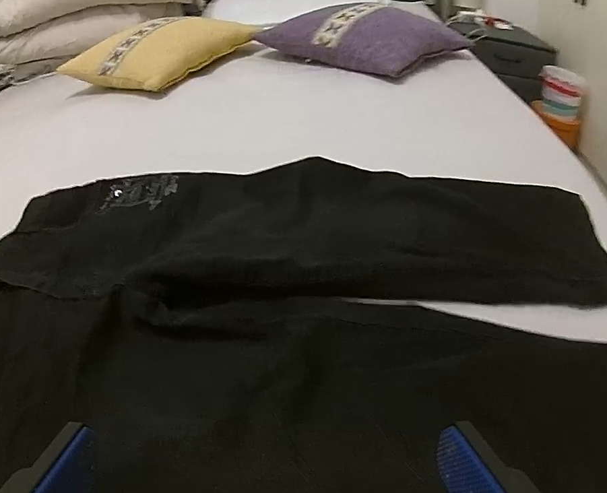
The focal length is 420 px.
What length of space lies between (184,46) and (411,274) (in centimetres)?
81.6

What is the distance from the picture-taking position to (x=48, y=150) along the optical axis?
2.289 ft

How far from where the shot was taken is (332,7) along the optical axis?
0.933 metres

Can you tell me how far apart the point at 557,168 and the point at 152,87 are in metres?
0.795

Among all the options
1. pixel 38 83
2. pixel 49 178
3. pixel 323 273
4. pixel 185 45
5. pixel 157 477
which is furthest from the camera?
pixel 38 83

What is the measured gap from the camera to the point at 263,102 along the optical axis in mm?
749

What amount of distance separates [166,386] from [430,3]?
6.558 feet

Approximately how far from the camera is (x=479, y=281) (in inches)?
12.72

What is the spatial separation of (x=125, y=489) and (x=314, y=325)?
6.63 inches

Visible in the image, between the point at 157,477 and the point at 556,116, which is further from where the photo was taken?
the point at 556,116

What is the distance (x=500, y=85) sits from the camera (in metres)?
0.855

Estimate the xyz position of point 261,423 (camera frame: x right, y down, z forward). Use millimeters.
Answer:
(-24, 106, 233)

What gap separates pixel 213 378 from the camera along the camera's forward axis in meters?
0.259

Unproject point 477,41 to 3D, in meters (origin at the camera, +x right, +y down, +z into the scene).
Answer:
(0.776, -0.922, 1.565)

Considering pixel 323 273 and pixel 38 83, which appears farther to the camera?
pixel 38 83

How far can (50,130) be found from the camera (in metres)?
0.792

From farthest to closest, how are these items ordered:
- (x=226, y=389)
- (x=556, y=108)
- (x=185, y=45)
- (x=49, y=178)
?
(x=556, y=108), (x=185, y=45), (x=49, y=178), (x=226, y=389)

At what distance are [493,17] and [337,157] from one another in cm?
190.3

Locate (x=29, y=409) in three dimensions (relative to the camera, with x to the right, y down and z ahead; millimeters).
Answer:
(-192, 109, 229)

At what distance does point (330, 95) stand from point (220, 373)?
2.073 feet

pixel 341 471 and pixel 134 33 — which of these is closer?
pixel 341 471

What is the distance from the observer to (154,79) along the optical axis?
0.819 m

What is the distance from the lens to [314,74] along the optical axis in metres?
0.875
